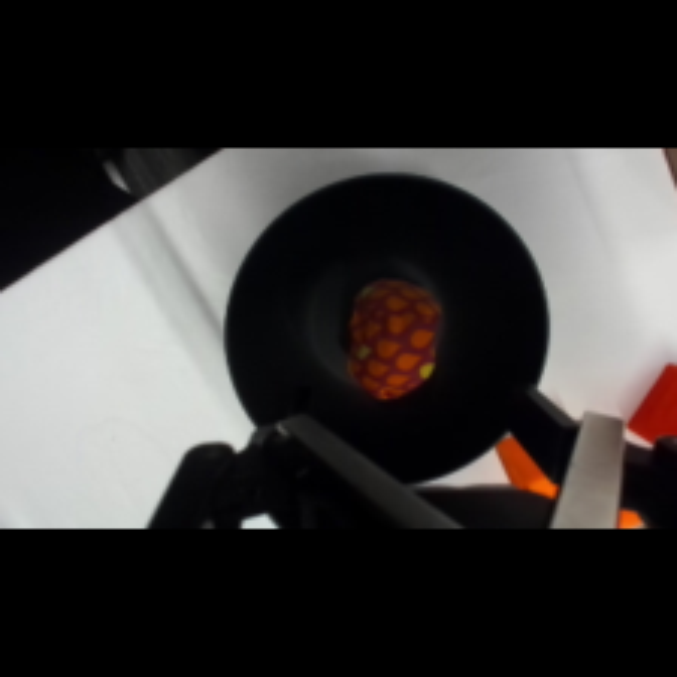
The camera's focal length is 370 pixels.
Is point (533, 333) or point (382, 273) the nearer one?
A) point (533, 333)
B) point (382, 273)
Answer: A) point (533, 333)
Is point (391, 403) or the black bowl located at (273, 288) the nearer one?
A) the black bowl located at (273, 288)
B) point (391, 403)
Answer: A) the black bowl located at (273, 288)
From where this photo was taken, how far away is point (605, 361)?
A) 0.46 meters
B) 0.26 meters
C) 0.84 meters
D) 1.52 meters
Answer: B) 0.26 meters
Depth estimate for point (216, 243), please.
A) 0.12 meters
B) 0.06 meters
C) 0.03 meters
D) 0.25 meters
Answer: D) 0.25 meters
